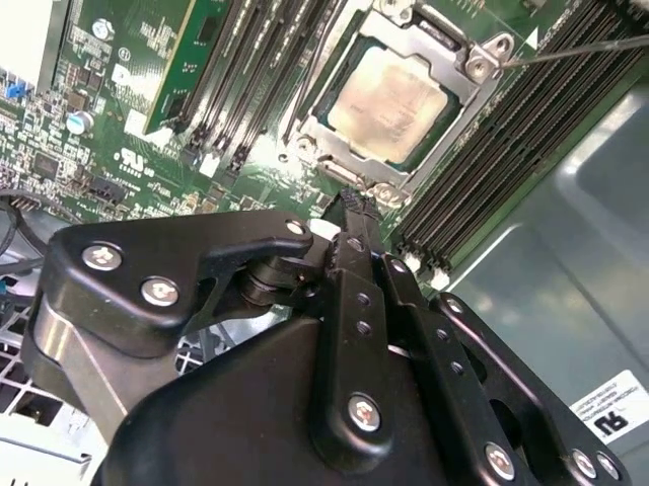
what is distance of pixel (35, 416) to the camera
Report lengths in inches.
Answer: 7.9
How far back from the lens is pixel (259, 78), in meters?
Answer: 0.177
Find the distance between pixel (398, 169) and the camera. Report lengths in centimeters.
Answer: 19.6
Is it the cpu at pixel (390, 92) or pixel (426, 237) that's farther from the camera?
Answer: pixel (426, 237)
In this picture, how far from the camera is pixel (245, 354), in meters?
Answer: 0.071
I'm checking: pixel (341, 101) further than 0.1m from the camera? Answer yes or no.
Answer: yes
